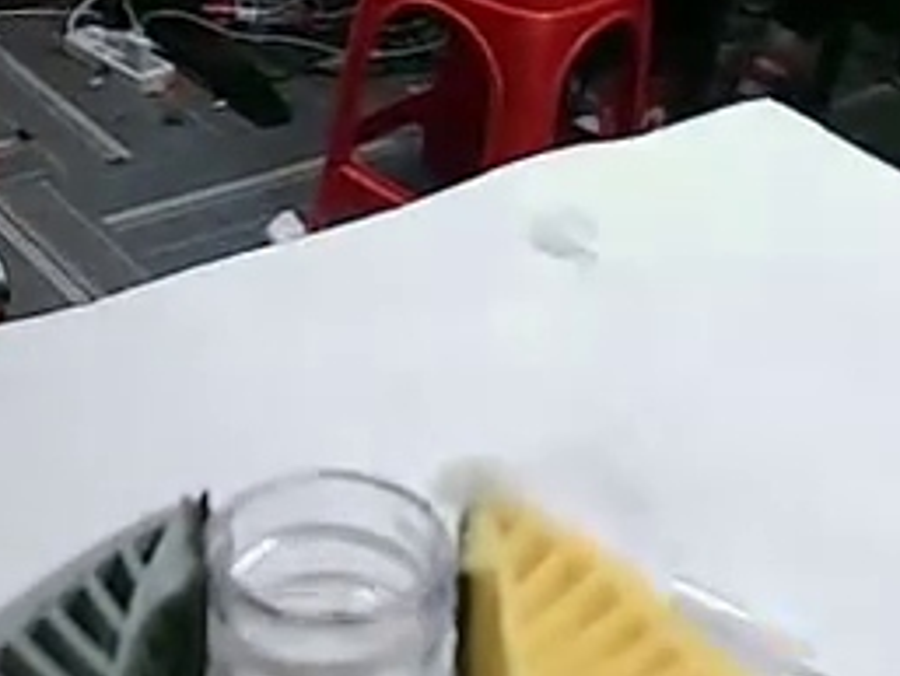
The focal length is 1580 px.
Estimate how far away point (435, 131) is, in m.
1.997
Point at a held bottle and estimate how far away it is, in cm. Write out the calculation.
Position in the image: (334, 604)
Endpoints: (211, 616), (453, 616)
Span in the image = 453 - 211 = 242 px
Physical span ≈ 2.0 cm
Distance from the camera = focal length · physical span / span in the image = 1580 · 2.0 / 242 = 13.1 cm
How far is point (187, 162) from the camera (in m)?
2.094
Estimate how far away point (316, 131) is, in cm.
220.1
